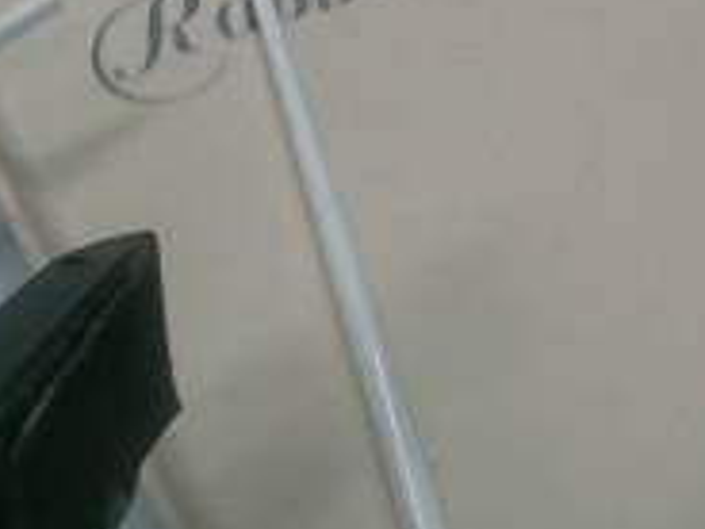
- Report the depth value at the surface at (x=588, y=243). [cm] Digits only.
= 18.0
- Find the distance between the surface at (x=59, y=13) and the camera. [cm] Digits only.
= 18.7
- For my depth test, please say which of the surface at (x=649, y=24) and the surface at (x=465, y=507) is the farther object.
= surface at (x=649, y=24)
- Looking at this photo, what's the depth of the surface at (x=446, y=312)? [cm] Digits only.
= 16.6
